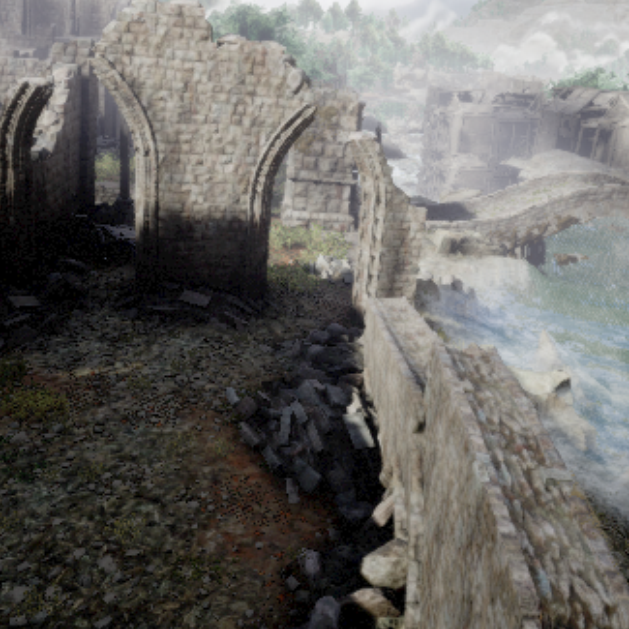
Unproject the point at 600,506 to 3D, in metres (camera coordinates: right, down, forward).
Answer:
(5.55, 3.61, 12.19)

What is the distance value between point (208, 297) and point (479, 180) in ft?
183

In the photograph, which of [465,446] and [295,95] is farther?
[295,95]

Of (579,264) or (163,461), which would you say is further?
(579,264)

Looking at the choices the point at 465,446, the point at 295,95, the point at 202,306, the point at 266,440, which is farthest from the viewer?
the point at 202,306

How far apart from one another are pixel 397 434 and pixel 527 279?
67.0ft

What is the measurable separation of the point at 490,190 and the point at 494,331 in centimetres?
4237

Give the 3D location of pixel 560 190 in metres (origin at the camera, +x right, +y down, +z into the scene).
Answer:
(13.40, -6.74, 31.89)

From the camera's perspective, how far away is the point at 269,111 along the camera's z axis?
50.5ft

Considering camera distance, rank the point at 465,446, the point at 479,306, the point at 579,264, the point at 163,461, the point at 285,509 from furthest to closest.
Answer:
the point at 579,264 → the point at 479,306 → the point at 163,461 → the point at 285,509 → the point at 465,446

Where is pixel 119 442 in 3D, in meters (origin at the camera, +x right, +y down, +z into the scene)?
(-3.06, 1.92, 10.80)

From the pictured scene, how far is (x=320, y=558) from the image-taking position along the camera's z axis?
8436 mm

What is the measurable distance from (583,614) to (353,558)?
424cm

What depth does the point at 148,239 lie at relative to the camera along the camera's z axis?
16427 mm

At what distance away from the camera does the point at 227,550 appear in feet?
28.3

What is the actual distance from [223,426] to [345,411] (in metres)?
2.15

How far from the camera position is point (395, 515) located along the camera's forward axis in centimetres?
856

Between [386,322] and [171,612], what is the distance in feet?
20.1

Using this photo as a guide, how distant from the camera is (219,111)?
50.2 feet

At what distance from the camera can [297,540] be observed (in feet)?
29.4

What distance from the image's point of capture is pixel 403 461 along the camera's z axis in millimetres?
8847

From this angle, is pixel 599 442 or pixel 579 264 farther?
pixel 579 264

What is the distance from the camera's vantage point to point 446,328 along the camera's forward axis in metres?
20.4
